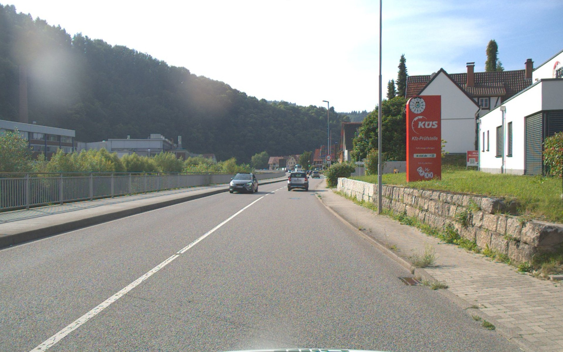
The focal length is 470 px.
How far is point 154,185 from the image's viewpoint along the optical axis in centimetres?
2992

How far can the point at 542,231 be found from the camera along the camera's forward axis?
6791mm

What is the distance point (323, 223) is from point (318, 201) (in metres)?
11.8

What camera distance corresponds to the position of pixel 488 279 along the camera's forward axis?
667 cm

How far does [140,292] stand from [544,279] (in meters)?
5.36

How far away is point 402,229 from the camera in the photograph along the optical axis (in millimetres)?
12095

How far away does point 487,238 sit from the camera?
847cm

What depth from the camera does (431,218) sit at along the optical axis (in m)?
11.7

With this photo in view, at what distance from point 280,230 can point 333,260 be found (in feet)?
14.7

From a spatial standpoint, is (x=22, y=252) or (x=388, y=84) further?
(x=388, y=84)

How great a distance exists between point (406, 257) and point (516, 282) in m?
2.13

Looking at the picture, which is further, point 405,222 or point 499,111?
point 499,111

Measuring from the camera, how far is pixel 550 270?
6.52m

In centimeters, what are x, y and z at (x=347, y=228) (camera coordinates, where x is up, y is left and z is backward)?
(-151, -175, -1351)

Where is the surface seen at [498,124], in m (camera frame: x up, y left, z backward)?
(2.36, -10.77, -23.96)

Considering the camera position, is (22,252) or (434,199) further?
(434,199)

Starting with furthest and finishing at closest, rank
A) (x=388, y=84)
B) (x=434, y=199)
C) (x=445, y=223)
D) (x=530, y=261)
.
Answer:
1. (x=388, y=84)
2. (x=434, y=199)
3. (x=445, y=223)
4. (x=530, y=261)

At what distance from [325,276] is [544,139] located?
11.1 meters

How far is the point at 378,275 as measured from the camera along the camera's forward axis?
728 cm

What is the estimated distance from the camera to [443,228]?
414 inches

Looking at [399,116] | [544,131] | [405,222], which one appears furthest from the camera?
[399,116]

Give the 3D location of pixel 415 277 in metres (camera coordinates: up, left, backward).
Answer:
(-1.53, -2.00, -7.28)

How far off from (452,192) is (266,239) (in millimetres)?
4394
